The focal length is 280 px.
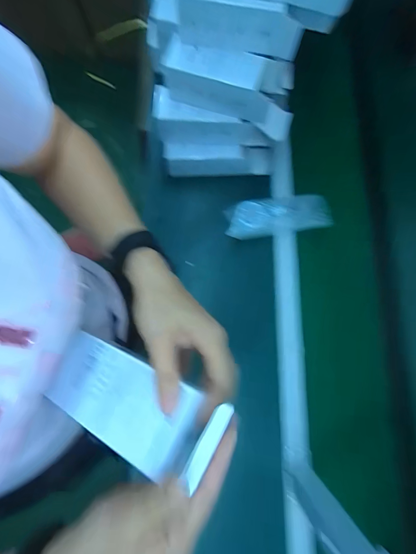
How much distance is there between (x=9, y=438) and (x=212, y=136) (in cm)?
57.1

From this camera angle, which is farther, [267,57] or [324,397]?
[324,397]

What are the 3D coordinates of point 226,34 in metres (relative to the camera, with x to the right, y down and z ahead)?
(0.030, -0.385, 0.442)

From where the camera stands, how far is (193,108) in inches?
20.86

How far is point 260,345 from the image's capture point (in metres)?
0.627

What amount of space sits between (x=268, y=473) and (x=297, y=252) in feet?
1.444

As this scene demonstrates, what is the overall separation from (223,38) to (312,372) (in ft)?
2.109

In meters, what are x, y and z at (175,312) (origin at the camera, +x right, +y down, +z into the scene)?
(-0.028, 0.031, 0.246)

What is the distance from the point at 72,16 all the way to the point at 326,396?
5.319ft

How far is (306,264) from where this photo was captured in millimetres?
595

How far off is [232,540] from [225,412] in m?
1.110

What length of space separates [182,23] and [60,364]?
53.5 cm

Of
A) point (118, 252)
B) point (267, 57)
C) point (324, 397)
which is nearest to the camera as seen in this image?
point (118, 252)

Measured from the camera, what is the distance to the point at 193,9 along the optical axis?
1.327 feet

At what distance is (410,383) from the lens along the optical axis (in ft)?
1.767

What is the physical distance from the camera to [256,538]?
96.1 centimetres

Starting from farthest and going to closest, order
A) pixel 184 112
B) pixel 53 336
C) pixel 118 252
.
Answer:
pixel 184 112, pixel 118 252, pixel 53 336

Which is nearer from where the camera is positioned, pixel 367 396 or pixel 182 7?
pixel 182 7

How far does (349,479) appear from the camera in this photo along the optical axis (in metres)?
0.514

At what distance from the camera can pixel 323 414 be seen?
0.578m

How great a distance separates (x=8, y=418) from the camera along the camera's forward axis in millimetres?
179

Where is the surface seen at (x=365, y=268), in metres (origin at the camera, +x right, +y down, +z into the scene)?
(0.311, -0.017, 0.550)
